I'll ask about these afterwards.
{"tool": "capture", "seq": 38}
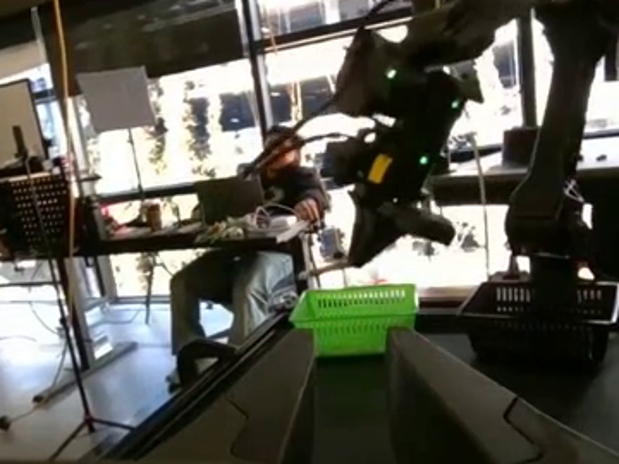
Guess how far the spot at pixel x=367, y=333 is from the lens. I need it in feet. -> 2.1 feet
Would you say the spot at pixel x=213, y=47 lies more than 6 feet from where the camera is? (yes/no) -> yes
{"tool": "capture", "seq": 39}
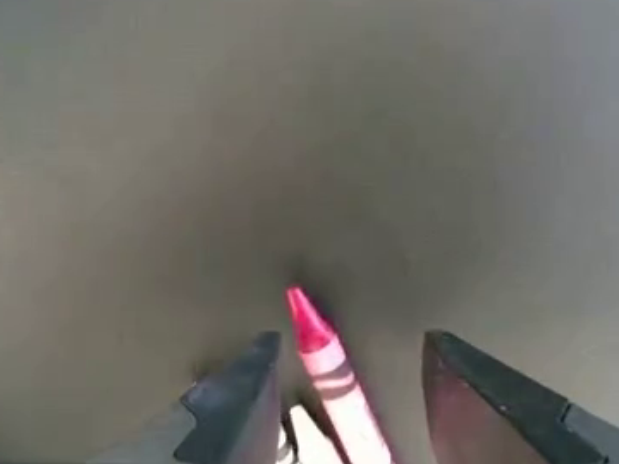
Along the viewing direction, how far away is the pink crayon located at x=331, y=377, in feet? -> 0.4 feet
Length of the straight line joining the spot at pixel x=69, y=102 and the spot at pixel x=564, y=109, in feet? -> 0.3 feet
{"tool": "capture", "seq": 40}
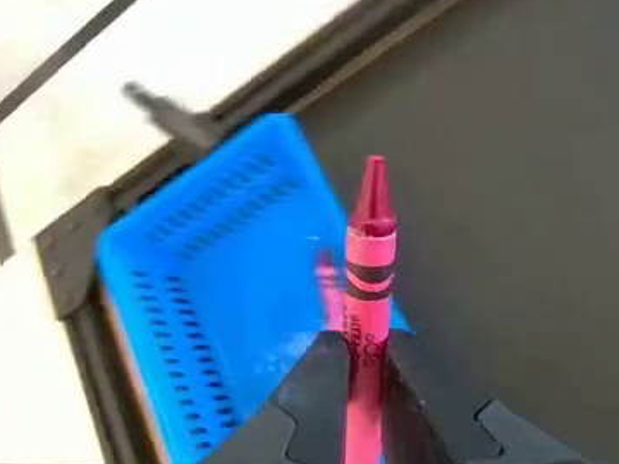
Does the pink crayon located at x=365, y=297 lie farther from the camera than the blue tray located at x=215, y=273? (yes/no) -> no
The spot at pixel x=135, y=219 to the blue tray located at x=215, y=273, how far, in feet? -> 0.2 feet
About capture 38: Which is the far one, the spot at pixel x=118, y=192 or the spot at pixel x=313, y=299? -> the spot at pixel x=118, y=192
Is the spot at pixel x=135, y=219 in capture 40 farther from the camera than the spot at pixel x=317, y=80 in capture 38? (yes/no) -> no
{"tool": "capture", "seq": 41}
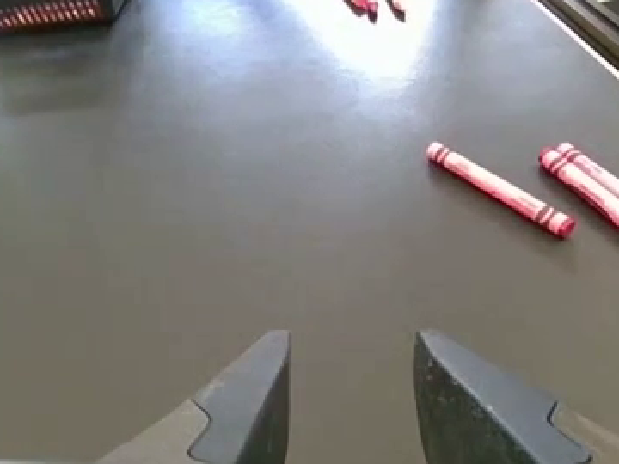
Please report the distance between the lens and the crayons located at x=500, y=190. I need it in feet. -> 0.9 feet
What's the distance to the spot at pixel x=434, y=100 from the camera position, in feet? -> 1.1 feet
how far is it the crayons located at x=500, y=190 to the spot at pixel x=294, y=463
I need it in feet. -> 0.5 feet
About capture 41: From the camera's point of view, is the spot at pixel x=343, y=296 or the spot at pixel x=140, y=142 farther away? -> the spot at pixel x=140, y=142
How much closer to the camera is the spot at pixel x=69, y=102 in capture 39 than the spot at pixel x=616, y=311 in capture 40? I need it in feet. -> 0.4 feet
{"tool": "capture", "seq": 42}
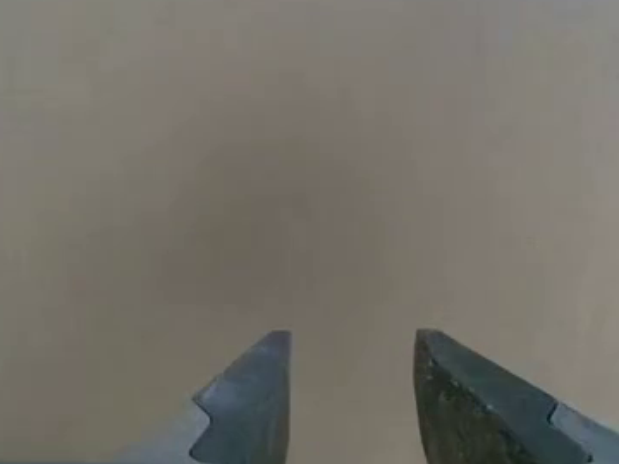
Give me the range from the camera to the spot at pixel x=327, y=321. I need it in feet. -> 0.6 feet
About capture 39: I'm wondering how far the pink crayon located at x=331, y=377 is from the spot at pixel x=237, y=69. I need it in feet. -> 0.2 feet
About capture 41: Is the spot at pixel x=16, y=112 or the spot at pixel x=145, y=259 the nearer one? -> the spot at pixel x=145, y=259
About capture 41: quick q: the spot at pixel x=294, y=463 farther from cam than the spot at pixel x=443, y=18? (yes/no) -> no
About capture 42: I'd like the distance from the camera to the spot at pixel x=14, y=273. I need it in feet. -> 0.5 feet
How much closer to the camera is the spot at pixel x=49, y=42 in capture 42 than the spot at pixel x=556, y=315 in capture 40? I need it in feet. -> 0.3 feet
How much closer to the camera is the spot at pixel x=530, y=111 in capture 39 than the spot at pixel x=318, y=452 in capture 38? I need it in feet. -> 1.2 feet
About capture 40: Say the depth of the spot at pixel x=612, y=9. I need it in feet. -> 0.9 feet
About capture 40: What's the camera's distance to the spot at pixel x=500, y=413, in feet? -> 0.2 feet
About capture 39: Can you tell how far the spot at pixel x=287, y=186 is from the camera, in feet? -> 0.4 feet
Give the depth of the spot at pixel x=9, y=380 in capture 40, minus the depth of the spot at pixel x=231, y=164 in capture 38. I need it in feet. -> -10.4 feet
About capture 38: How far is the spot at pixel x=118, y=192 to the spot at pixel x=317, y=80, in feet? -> 4.9 feet
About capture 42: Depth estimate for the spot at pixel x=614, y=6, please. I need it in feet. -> 0.6 feet
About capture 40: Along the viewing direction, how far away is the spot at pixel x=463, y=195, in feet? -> 0.9 feet
